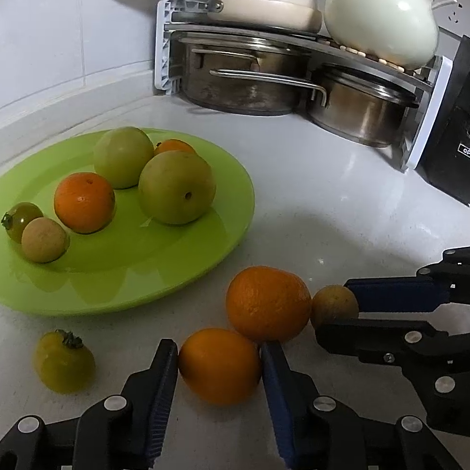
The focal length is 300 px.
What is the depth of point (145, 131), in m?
0.27
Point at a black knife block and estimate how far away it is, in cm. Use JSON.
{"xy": [460, 144], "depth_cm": 25.6}
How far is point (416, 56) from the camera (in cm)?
22.2
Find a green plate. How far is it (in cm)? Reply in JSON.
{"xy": [135, 261], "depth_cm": 17.0}
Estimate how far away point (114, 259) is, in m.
0.17
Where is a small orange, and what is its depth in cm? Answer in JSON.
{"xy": [266, 301], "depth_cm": 12.6}
